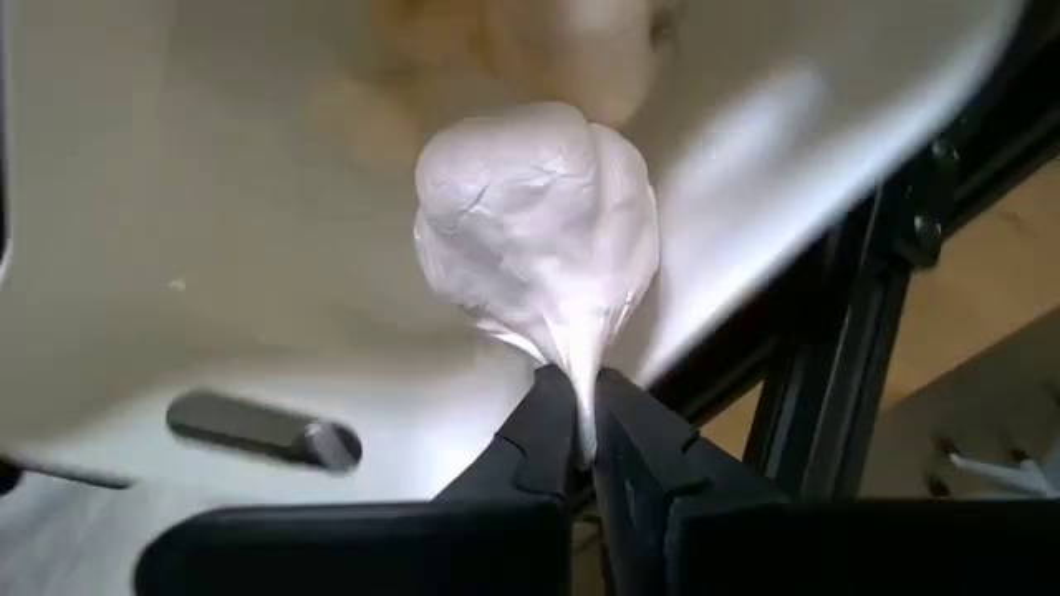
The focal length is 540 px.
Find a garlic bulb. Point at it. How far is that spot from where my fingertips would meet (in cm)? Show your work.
Where the fingertips would meet: pixel (592, 390), depth ≈ 10.9 cm
Garlic bulb: pixel (534, 224), depth ≈ 10.1 cm
Forward = object depth - fingertip depth = 10.1 - 10.9 = -0.8 cm
Right of the fingertips ≈ -1.2 cm
Down from the fingertips ≈ -3.2 cm
Straight-line distance = √(forward² + right² + down²) = √((-0.8)² + (-1.2)² + (-3.2)²) = 3.5 cm
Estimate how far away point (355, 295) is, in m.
0.161
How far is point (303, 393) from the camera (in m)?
0.162
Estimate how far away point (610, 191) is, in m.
0.108
